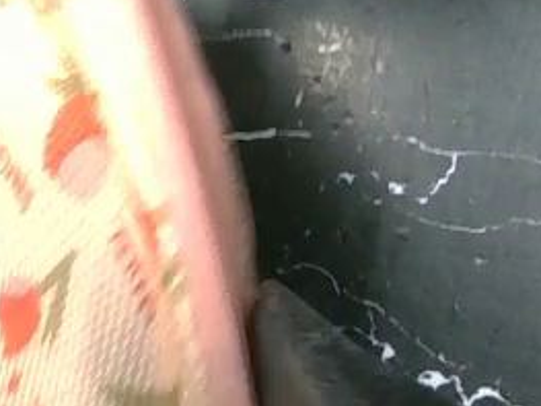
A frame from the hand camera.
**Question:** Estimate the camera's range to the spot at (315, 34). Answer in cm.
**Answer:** 25.1 centimeters

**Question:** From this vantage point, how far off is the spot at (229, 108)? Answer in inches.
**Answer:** 10.1 inches

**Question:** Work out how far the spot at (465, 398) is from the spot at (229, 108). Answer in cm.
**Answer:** 10.1 centimeters

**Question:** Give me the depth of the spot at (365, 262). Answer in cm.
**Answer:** 25.0 centimeters

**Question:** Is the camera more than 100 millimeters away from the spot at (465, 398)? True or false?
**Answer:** true

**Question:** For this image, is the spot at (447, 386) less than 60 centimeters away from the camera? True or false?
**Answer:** true

